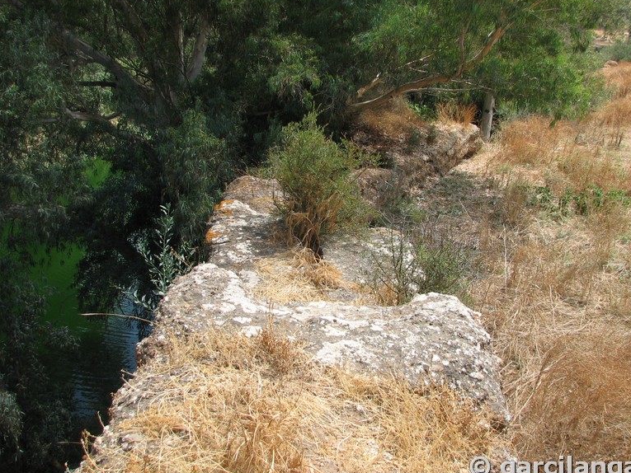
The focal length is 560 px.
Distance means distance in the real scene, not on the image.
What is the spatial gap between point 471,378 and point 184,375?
144 centimetres

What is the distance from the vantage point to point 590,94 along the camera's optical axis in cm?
836

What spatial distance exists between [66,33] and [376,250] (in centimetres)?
631

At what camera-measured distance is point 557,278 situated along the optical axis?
541 centimetres

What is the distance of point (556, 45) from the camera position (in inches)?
317

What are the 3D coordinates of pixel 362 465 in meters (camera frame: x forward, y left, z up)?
(2.30, -0.19, -0.94)

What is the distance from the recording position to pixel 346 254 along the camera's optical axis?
16.7ft

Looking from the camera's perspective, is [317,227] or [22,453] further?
[22,453]

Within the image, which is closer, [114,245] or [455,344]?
[455,344]

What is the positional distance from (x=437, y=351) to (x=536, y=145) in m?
8.44

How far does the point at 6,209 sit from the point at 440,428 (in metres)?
5.92

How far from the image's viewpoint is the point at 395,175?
8.70 meters

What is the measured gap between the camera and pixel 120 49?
29.8ft

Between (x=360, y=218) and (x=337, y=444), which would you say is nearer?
(x=337, y=444)

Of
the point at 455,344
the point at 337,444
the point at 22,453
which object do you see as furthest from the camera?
the point at 22,453

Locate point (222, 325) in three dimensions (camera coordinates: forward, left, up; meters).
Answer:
(3.16, 0.53, -0.51)

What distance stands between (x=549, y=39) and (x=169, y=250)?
6096 mm

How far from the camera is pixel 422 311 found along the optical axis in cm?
336

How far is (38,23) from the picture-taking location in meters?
7.14

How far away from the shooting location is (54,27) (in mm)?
7948

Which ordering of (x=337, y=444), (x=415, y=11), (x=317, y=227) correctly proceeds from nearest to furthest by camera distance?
(x=337, y=444), (x=317, y=227), (x=415, y=11)

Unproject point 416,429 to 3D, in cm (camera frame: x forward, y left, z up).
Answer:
(253, -46, -88)

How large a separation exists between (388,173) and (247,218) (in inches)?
142
